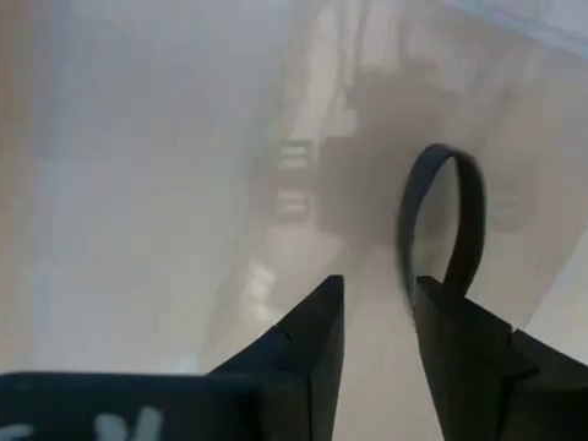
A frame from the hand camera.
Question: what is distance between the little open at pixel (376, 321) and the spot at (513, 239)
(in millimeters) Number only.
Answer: 60

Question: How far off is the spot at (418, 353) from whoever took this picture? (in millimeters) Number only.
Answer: 155

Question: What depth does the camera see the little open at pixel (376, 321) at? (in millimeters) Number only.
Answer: 155

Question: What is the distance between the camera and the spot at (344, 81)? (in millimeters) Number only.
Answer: 131

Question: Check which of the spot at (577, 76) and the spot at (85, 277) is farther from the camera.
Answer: spot at (85, 277)

